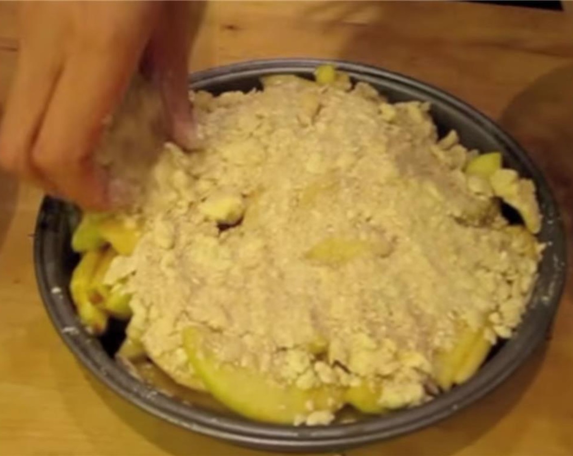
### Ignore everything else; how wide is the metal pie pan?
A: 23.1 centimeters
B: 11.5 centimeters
A

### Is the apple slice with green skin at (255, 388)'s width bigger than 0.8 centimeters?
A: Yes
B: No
A

